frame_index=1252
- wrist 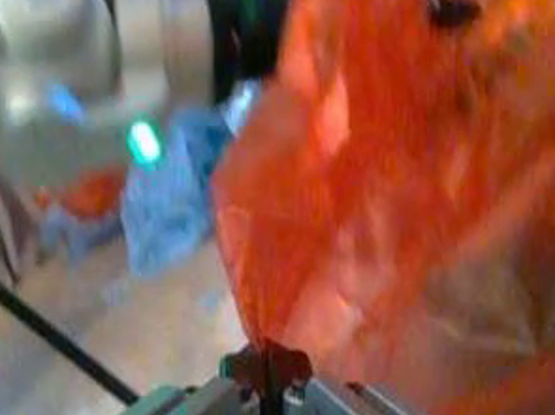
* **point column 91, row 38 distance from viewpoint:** 32 cm
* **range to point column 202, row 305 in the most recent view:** 102 cm
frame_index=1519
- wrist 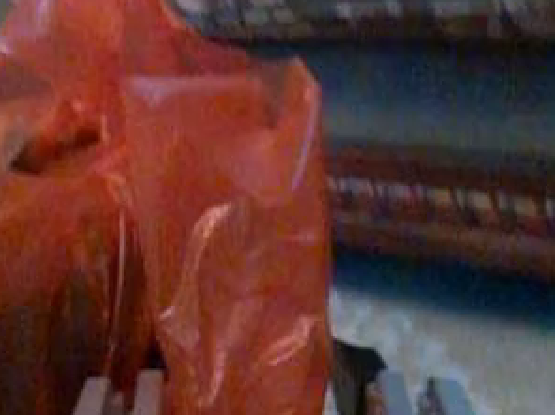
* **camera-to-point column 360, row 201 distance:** 66 cm
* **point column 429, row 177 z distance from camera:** 63 cm
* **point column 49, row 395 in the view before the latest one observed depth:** 104 cm
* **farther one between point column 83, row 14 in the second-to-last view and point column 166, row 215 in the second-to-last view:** point column 166, row 215 in the second-to-last view
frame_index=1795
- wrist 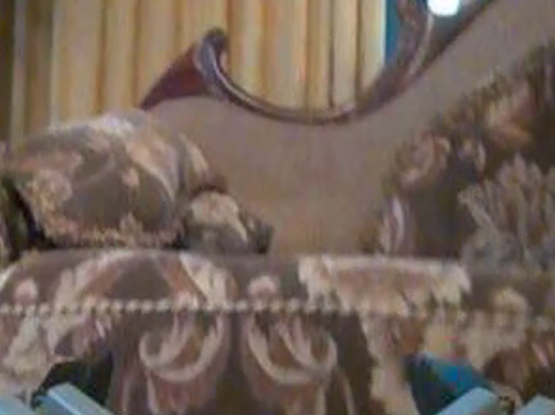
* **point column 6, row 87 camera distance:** 273 cm
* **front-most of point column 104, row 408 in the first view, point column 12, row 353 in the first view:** point column 104, row 408 in the first view
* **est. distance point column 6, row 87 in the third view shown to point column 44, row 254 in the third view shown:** 196 cm
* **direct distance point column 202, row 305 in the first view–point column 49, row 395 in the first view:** 30 cm
